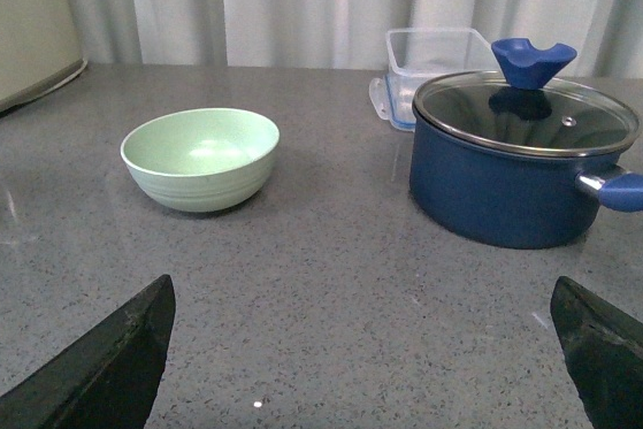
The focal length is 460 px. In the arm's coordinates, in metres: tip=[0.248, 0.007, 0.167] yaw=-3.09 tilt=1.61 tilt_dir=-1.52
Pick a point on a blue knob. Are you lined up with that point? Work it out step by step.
Blue knob: at (534, 59)
Going straight down, the gripper lands: below the picture
Offset right in the picture ~ 0.152 m
Offset up in the picture ~ 0.266 m
Picture right, in the arm's axes = (cos(yaw), sin(yaw)) = (cos(-3.09), sin(-3.09)) = (-0.999, -0.052)
Picture up, in the arm's axes = (-sin(yaw), cos(yaw)) = (0.052, -0.999)
Move = offset right * picture right + offset up * picture up = 0.152 * (-0.999, -0.052) + 0.266 * (0.052, -0.999) = (-0.138, -0.274) m
Target = tip + move = (0.248, 0.007) + (-0.138, -0.274) = (0.110, -0.267) m
Length of the move = sqrt((-0.138)**2 + (-0.274)**2) = 0.307 m
Lined up (within 0.02 m)? 0.307 >= 0.02, so no
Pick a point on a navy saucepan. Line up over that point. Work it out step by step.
Navy saucepan: at (512, 185)
Going straight down, the gripper lands: below the picture
Offset right in the picture ~ 0.126 m
Offset up in the picture ~ 0.208 m
Picture right, in the arm's axes = (cos(yaw), sin(yaw)) = (cos(-3.09), sin(-3.09)) = (-0.999, -0.052)
Picture up, in the arm's axes = (-sin(yaw), cos(yaw)) = (0.052, -0.999)
Move = offset right * picture right + offset up * picture up = 0.126 * (-0.999, -0.052) + 0.208 * (0.052, -0.999) = (-0.115, -0.214) m
Target = tip + move = (0.248, 0.007) + (-0.115, -0.214) = (0.133, -0.207) m
Length of the move = sqrt((-0.115)**2 + (-0.214)**2) = 0.243 m
Already lined up (within 0.02 m)? 0.243 >= 0.02, so no
